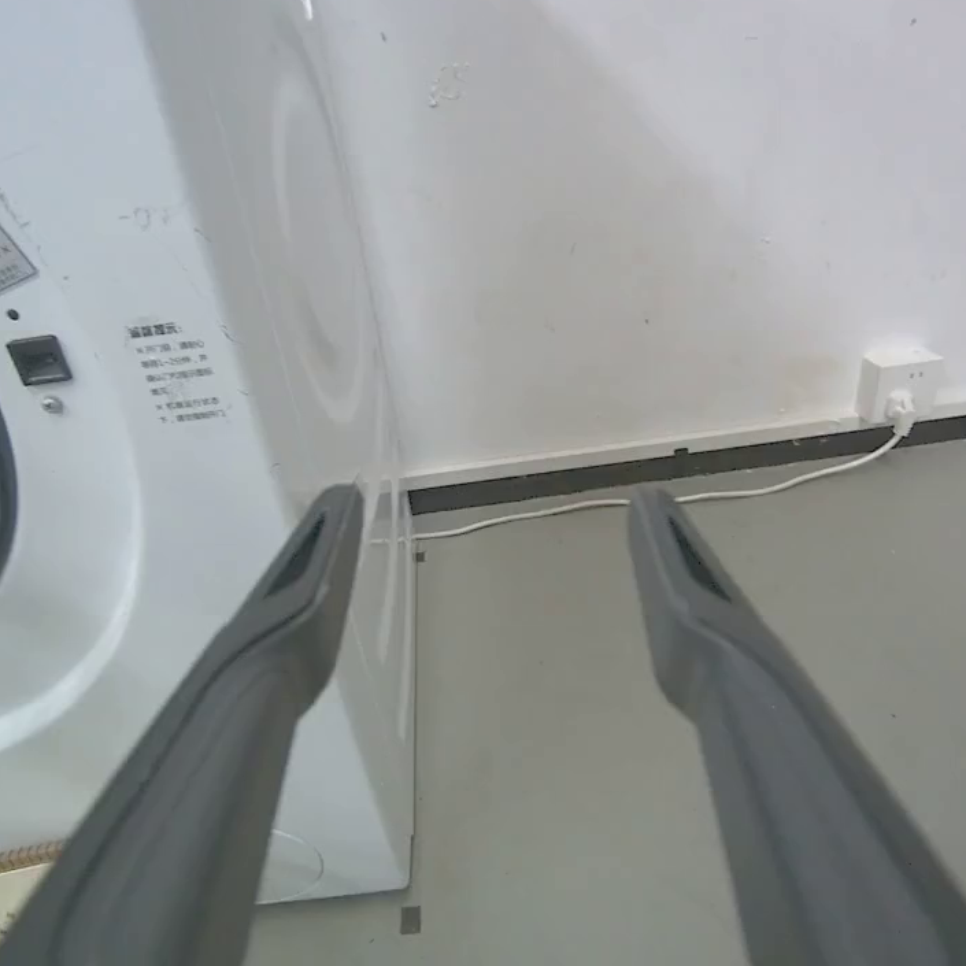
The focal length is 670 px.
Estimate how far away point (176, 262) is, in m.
0.270
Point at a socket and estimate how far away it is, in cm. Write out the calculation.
Location: (907, 367)
Edges: (857, 388), (942, 381)
Span in the image = sqrt((942 - 857)^2 + (388 - 381)^2) = 85 px
True span ≈ 11.4 cm
Depth = focal length * true span / span in the image = 670 * 11.4 / 85 = 89.9 cm
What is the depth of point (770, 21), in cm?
71.7
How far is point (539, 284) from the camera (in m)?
0.846
